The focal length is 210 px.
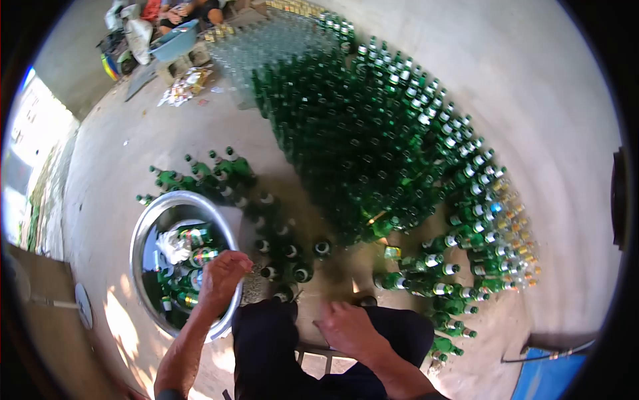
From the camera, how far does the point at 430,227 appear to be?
0.84 m

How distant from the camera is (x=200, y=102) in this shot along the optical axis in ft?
3.43

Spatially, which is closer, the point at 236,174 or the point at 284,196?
the point at 236,174

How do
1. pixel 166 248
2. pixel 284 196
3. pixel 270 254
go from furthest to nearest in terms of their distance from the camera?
pixel 284 196 > pixel 270 254 > pixel 166 248

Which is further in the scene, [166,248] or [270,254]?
[270,254]

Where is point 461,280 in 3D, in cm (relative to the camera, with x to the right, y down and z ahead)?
(68.6, 38.4, 72.5)

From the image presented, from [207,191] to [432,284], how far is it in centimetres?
85.9

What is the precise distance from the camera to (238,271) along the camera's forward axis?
338mm

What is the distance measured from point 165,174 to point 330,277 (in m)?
0.82

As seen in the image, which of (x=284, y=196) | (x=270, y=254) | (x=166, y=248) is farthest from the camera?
(x=284, y=196)

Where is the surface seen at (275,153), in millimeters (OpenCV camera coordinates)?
(-193, -221, 966)

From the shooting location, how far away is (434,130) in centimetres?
78.1

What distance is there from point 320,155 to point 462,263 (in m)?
0.84

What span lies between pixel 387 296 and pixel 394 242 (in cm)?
23.2

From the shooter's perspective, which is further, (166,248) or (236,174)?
(236,174)

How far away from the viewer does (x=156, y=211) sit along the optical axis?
0.54 m

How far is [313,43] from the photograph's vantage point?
0.93m

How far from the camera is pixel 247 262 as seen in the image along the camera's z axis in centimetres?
37.1

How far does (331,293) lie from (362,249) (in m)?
0.22

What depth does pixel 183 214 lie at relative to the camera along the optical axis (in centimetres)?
62.6

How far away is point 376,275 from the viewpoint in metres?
0.76

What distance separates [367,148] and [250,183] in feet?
1.61

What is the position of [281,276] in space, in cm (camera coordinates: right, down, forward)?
(-12.6, 28.9, 71.6)
